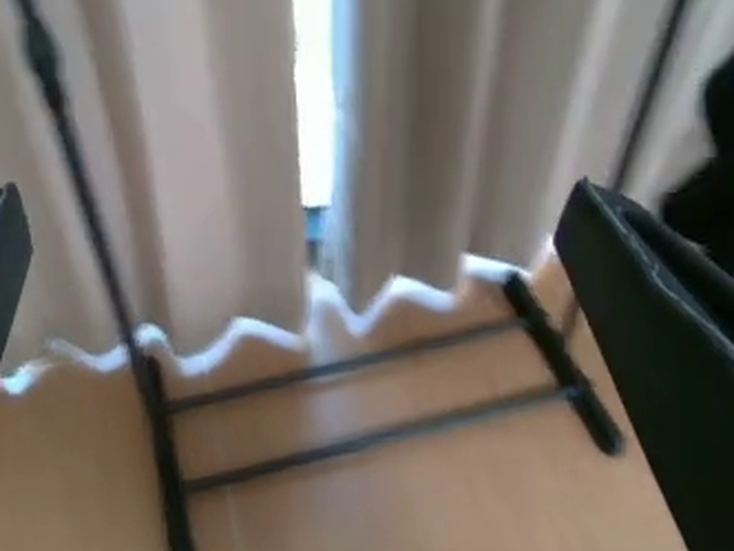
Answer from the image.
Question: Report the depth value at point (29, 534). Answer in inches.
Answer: ~46.4 in.

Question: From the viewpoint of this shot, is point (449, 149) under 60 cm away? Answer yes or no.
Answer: No.

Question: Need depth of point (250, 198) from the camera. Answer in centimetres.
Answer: ~120.6 cm.

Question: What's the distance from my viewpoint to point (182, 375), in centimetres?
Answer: ~139.6 cm.

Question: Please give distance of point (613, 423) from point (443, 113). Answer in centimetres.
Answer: ~61.7 cm.

